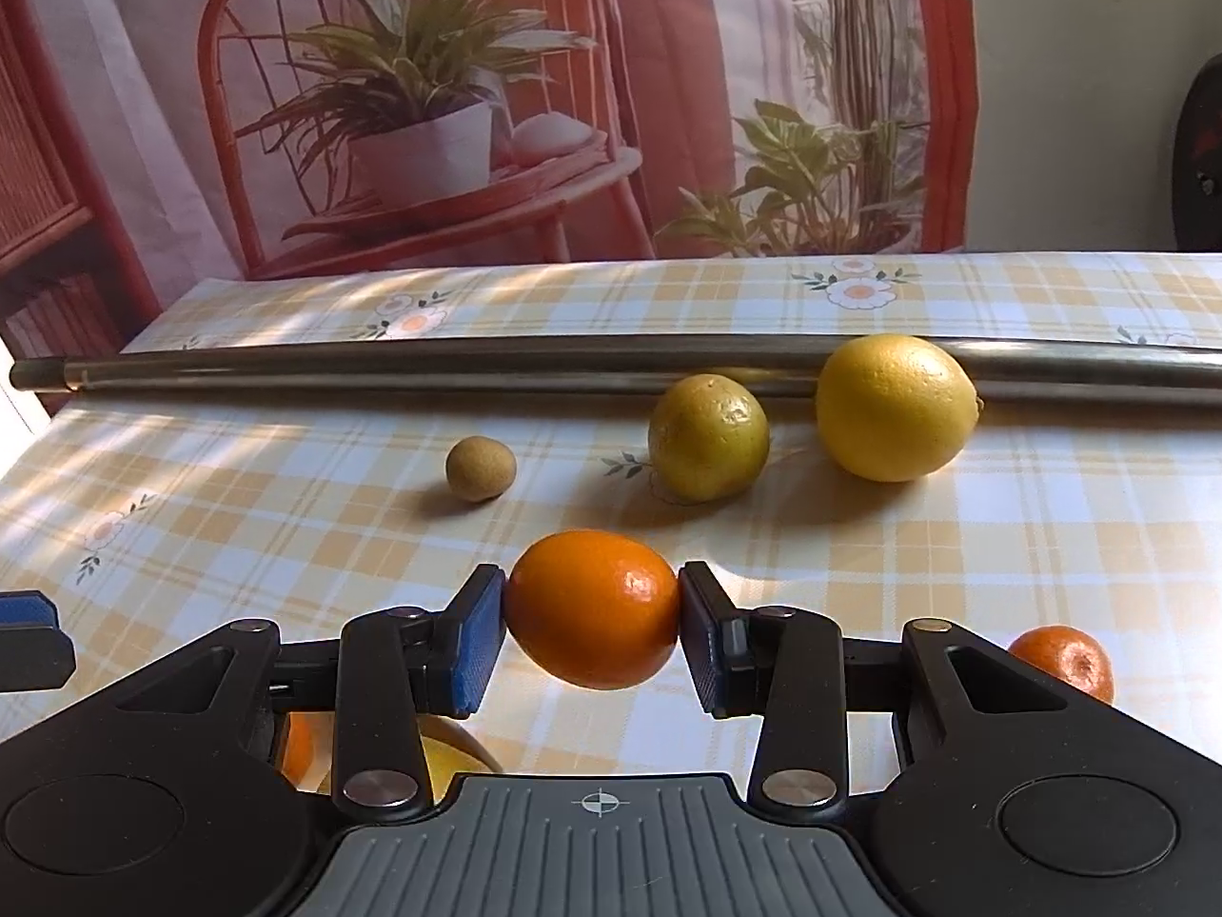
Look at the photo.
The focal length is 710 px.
If both were moved onto an empty tray, which would take up less of its surface, the brown fruit at column 480, row 469 or the yellow lemon at column 896, row 408?

The brown fruit

If the greenish lemon at column 708, row 438 were in the middle of the frame, which direction, left or right, would the camera turn to put the yellow lemon at column 896, row 408 there instead?

Right

With +z pointing forward from the camera, does the yellow lemon at column 896, row 408 have the greater z coordinate compared with the orange at column 594, row 608?

Yes

With only rightward moves allowed in the camera's view, which of the greenish lemon at column 708, row 438 or the yellow lemon at column 896, row 408 should be moved to close the gap between them?

The greenish lemon

If both were equally far from the lens, would the yellow lemon at column 896, row 408 block less of the view behind it than the brown fruit at column 480, row 469?

No

